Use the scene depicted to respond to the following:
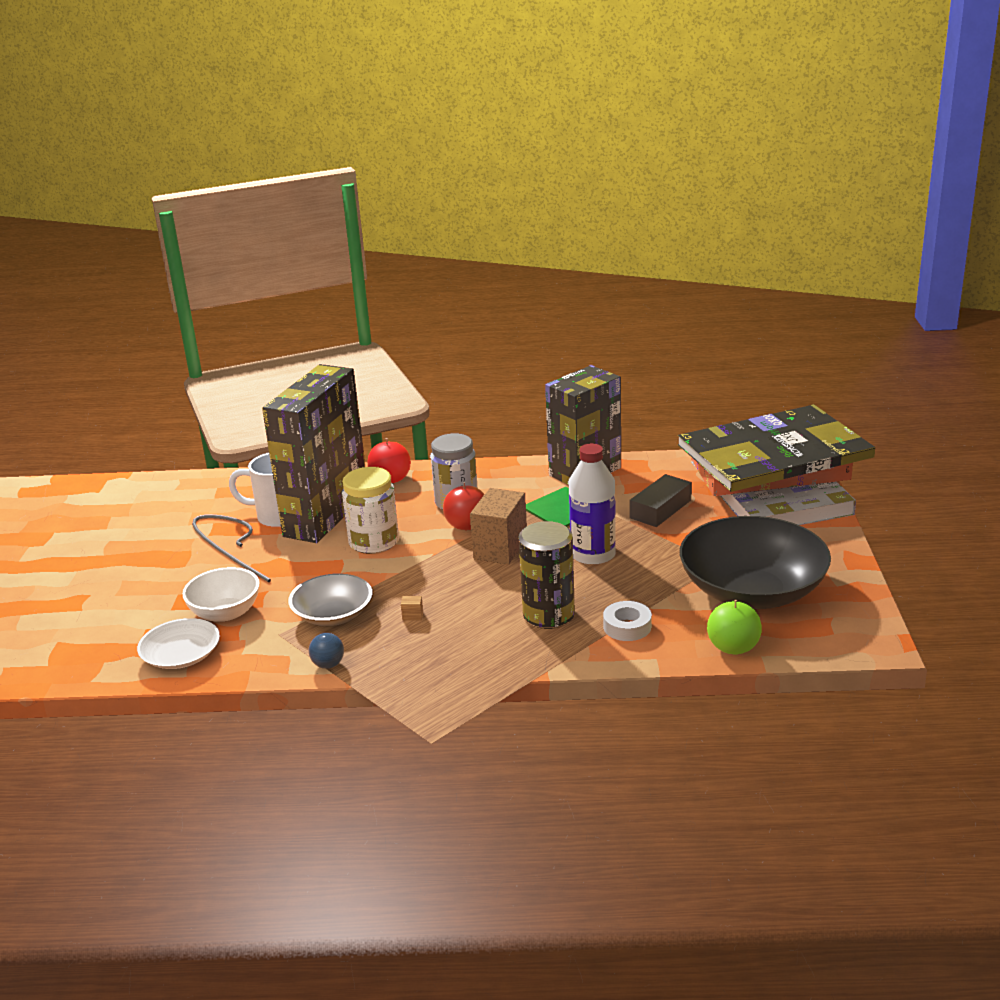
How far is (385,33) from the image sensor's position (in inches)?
174.20

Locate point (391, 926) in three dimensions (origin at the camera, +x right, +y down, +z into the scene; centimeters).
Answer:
(-16.9, 66.2, 196.5)

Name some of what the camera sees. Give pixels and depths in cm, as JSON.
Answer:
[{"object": "ball", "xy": [326, 650], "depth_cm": 150.8}, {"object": "box", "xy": [313, 449], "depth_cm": 174.2}]

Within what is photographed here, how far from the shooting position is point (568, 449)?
187.0 centimetres

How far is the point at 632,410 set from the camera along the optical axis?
138.70 inches

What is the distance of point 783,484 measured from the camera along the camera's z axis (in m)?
1.807

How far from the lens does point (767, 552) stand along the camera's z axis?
1680 millimetres

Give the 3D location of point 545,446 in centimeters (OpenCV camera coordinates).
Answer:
(12.1, -14.2, 336.0)

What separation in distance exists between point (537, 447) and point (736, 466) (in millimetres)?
1611

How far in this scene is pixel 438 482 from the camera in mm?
1828

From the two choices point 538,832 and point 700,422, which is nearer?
point 538,832

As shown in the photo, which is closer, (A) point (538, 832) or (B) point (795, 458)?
(B) point (795, 458)

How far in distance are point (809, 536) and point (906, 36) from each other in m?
2.659

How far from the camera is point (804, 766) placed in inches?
87.79

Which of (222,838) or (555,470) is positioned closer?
(555,470)

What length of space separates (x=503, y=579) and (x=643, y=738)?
760mm

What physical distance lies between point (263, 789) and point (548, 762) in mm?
511

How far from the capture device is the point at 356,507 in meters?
1.719
